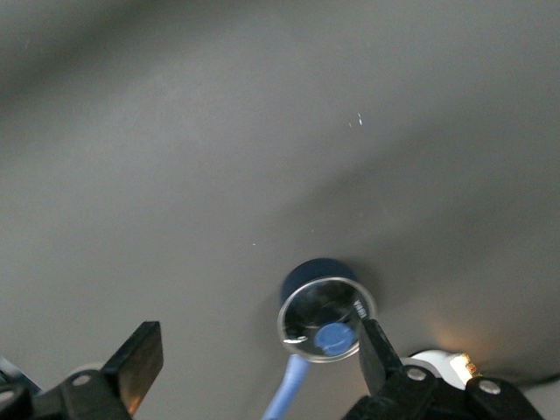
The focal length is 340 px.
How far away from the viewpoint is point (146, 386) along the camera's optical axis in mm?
133

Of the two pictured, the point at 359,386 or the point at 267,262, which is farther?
the point at 359,386

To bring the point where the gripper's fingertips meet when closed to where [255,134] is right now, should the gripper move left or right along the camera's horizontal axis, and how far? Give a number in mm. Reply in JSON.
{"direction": "left", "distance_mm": 35}

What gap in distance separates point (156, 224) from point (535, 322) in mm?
815

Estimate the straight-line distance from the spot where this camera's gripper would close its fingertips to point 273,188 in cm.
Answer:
44.6

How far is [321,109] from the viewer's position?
0.562 meters

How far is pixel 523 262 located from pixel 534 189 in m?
0.152

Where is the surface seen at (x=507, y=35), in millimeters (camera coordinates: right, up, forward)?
(367, 290, 548)

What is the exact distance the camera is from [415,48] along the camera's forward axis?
54.4 centimetres

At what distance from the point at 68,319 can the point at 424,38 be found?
81.1cm

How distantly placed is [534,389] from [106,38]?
3.692 ft

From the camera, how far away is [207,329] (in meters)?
0.676

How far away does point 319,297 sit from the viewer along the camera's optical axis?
62.0 centimetres

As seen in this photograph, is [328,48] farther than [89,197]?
No

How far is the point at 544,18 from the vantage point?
544 millimetres

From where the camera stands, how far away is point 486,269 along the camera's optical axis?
2.227 ft

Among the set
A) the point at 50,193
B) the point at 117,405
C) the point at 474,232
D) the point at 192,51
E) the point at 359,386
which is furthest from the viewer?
the point at 359,386

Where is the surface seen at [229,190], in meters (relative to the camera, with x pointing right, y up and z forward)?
(-0.093, 0.041, 0.593)

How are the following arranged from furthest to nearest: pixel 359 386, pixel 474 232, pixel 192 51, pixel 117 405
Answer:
1. pixel 359 386
2. pixel 474 232
3. pixel 192 51
4. pixel 117 405

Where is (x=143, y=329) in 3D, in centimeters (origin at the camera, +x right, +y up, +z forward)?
(-5.8, -4.8, 14.1)

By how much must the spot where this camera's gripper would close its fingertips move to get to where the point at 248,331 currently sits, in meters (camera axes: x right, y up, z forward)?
(-0.058, -0.175, 0.519)

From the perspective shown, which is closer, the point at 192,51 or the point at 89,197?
the point at 192,51

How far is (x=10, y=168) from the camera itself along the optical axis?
55.5cm

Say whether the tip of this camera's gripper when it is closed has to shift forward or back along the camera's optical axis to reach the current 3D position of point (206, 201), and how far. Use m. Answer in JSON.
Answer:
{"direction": "forward", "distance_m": 0.431}

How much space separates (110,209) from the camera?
0.587 metres

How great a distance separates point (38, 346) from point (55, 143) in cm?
40.8

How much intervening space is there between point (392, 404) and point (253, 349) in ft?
2.162
